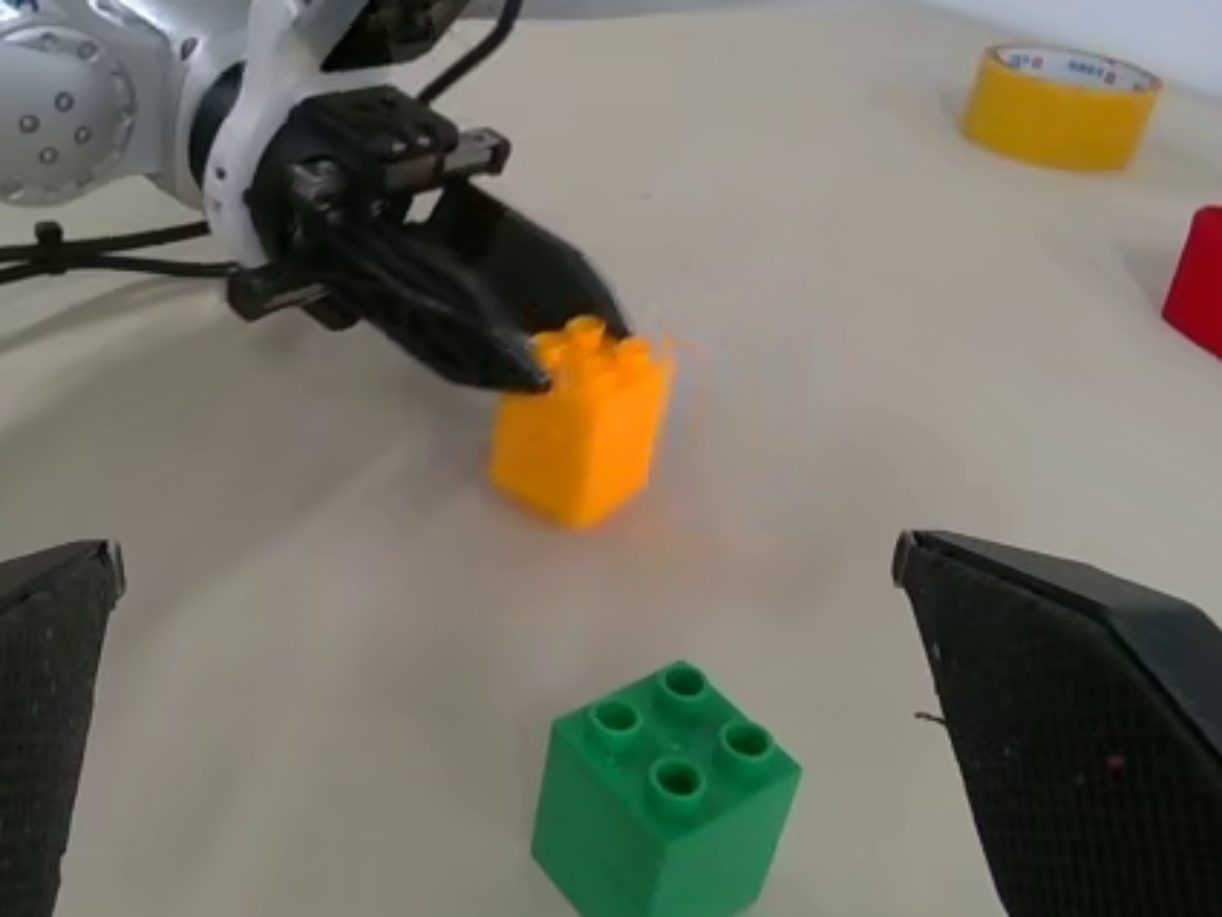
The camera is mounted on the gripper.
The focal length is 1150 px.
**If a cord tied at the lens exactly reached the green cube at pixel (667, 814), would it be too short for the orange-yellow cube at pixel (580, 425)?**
yes

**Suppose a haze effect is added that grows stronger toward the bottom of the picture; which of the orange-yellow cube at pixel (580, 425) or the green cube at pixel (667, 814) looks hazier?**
the green cube

